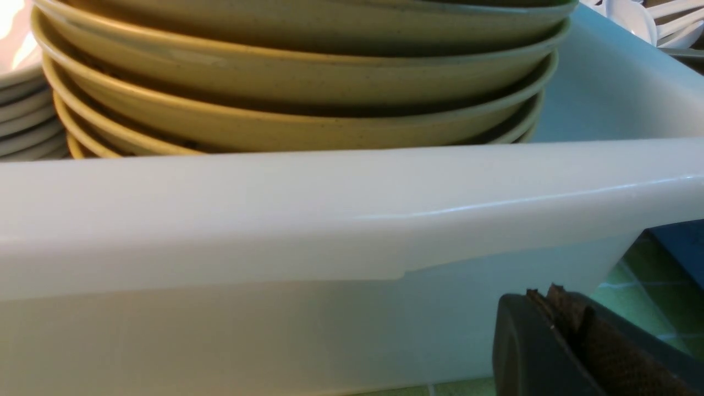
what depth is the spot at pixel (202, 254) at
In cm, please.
11.9 cm
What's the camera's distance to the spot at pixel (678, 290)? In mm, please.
295 mm
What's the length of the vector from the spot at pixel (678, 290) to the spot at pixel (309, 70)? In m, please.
0.271 m
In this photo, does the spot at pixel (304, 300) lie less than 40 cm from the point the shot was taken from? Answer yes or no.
Yes
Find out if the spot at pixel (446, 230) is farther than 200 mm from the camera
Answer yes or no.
No
